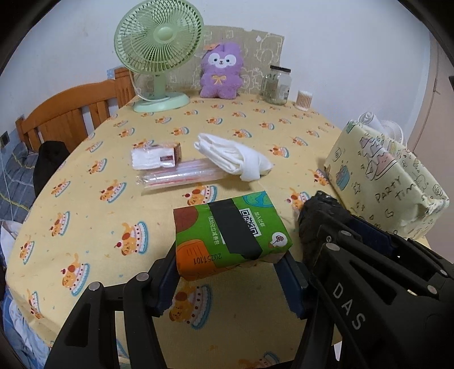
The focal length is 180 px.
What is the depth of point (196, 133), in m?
0.303
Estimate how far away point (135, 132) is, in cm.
30.2
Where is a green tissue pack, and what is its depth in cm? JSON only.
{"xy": [231, 231], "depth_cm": 10.4}
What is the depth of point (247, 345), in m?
0.093
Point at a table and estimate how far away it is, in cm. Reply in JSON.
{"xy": [85, 199], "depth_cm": 17.2}
